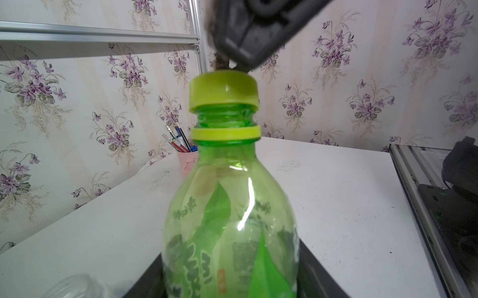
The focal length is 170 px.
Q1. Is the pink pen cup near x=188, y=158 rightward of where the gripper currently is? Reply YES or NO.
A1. NO

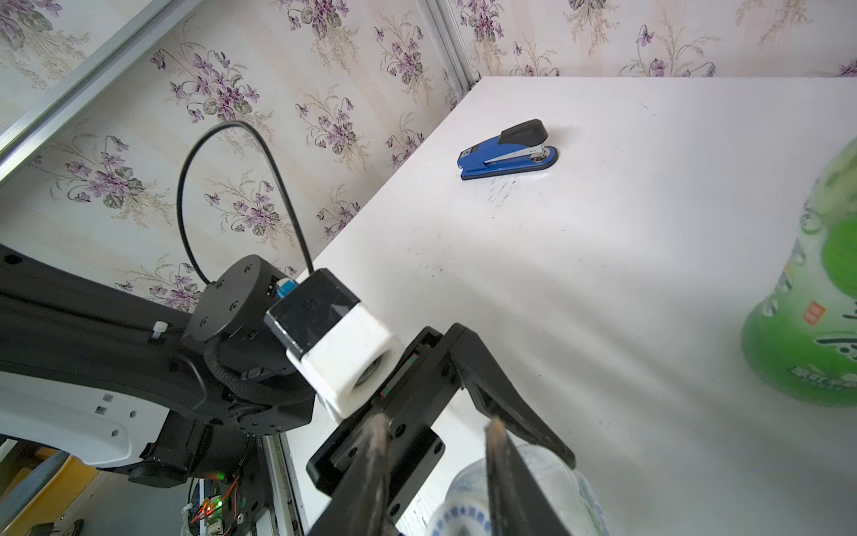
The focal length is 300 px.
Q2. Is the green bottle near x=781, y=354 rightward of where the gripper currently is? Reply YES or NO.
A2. YES

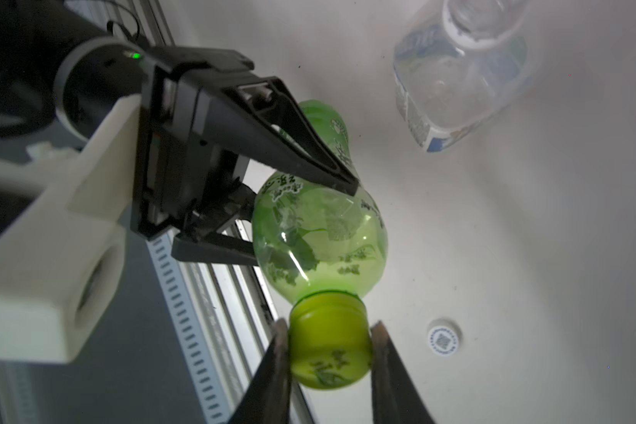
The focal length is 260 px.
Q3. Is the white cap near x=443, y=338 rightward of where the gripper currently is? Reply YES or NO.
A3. YES

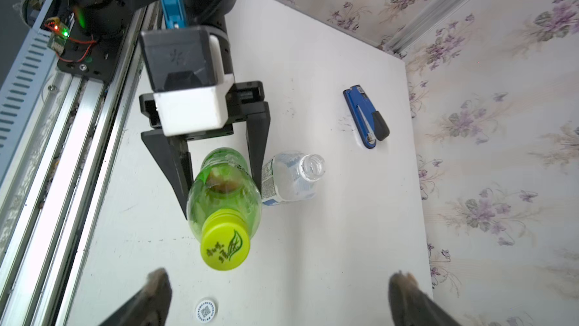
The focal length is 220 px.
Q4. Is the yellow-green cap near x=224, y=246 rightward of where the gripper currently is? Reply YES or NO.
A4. NO

